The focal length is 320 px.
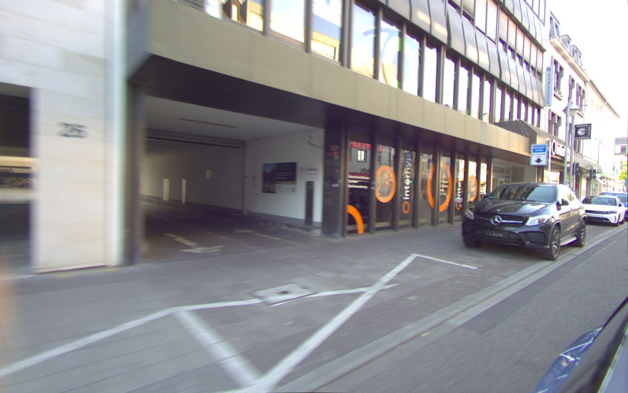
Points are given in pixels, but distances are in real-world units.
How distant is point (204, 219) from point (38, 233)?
24.9 ft

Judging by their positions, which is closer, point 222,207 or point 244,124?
point 244,124

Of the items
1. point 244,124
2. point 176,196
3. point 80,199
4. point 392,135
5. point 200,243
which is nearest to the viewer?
point 80,199

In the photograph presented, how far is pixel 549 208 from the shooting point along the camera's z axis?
23.7 feet

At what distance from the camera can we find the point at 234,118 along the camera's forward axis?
331 inches

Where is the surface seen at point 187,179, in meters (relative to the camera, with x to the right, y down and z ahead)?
(-6.53, -0.70, 17.35)

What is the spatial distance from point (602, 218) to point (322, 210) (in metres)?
15.0

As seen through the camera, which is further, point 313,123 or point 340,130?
point 313,123

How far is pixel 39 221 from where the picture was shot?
184 inches

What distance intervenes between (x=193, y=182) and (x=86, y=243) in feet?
39.4

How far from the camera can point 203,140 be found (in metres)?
11.3

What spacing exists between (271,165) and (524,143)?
10.6 meters

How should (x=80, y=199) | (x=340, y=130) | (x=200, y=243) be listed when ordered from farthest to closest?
(x=340, y=130), (x=200, y=243), (x=80, y=199)

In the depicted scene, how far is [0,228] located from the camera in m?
6.46

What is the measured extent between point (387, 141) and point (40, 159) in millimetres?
9271

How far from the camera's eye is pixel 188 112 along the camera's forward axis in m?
7.87

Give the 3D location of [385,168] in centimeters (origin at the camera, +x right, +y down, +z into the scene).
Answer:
(235, -72, 1012)

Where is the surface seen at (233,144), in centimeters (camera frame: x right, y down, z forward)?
(-283, -172, 1209)

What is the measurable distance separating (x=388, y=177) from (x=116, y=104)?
758 cm

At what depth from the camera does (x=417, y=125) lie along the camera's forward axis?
337 inches

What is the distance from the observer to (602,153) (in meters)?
34.2

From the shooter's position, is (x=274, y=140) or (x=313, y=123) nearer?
(x=313, y=123)

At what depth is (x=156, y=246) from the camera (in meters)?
7.02
